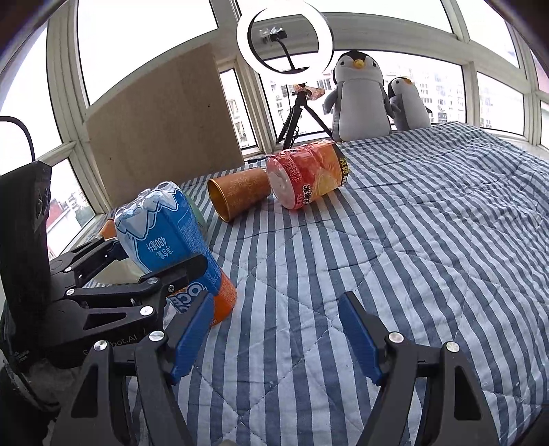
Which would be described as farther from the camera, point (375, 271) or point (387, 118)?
point (387, 118)

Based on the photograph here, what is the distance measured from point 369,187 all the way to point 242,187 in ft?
0.643

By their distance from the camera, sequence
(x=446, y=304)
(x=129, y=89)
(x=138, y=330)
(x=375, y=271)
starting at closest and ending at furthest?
(x=138, y=330)
(x=446, y=304)
(x=375, y=271)
(x=129, y=89)

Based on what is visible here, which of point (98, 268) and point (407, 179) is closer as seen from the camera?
point (98, 268)

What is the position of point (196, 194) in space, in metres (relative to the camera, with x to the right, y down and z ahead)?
(-0.185, -0.102, 0.466)

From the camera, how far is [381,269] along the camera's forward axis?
0.596 feet

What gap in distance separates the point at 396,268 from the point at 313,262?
8.4 cm

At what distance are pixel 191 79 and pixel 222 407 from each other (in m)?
0.680

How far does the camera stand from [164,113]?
1.578 ft

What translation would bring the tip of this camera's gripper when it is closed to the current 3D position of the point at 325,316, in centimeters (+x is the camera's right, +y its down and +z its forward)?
(4.0, 2.7, 3.2)

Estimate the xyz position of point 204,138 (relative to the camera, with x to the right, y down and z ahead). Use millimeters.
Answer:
(-201, -280, 528)

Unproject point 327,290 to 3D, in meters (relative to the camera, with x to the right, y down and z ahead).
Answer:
(0.046, 0.046, 0.181)

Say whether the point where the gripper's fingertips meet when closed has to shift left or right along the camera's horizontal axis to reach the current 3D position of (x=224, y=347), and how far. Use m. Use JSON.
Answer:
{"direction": "left", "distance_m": 0.044}

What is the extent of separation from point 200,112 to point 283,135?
265 millimetres

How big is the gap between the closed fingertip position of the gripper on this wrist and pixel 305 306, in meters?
0.055

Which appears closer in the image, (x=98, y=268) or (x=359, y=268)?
(x=98, y=268)

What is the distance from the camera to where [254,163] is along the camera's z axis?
536 mm

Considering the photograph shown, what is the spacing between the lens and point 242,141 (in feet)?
2.137

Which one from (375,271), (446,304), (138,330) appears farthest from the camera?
(375,271)

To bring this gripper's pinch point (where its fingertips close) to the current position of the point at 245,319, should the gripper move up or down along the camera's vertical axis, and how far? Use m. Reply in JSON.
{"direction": "down", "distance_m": 0.036}

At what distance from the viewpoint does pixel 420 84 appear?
1.595ft

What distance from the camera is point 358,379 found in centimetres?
11.2

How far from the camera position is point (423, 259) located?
0.566ft

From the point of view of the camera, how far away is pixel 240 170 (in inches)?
20.16

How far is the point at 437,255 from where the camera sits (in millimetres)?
170

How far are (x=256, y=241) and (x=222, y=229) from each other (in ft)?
0.250

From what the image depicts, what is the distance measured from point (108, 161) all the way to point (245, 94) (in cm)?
53.4
